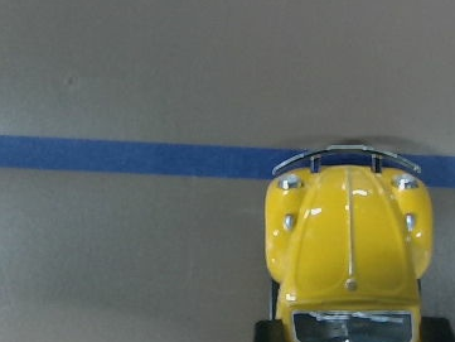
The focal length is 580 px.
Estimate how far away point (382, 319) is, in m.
0.143
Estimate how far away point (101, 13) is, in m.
0.184
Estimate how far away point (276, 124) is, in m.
0.185
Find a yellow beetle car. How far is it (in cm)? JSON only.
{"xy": [347, 222], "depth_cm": 15.2}
